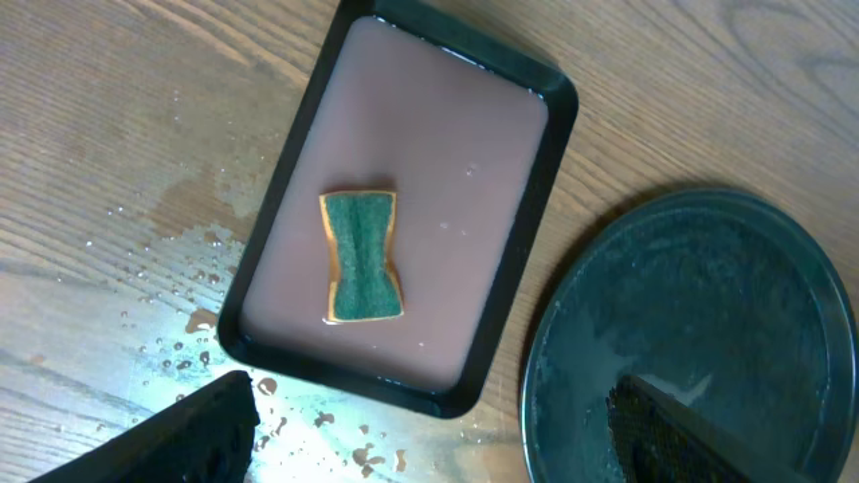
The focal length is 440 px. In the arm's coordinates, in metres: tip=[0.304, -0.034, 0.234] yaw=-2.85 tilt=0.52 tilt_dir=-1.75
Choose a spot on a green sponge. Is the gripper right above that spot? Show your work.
Green sponge: at (359, 212)
Spot straight below the gripper: (352, 289)
Error right in the picture ≈ 0.003 m
Error up in the picture ≈ 0.053 m
Picture right, in the arm's axes = (cos(yaw), sin(yaw)) = (cos(-2.85), sin(-2.85)) = (-0.958, -0.287)
Picture up, in the arm's axes = (-sin(yaw), cos(yaw)) = (0.287, -0.958)
Move = error right × picture right + error up × picture up = 0.003 × (-0.958, -0.287) + 0.053 × (0.287, -0.958) = (0.012, -0.052) m
Goal = tip + move = (0.304, -0.034) + (0.012, -0.052) = (0.316, -0.086) m
Distance to move = √(0.012² + (-0.052)²) = 0.053 m
Lined up (within 0.02 m)? 0.053 ≥ 0.02, so no
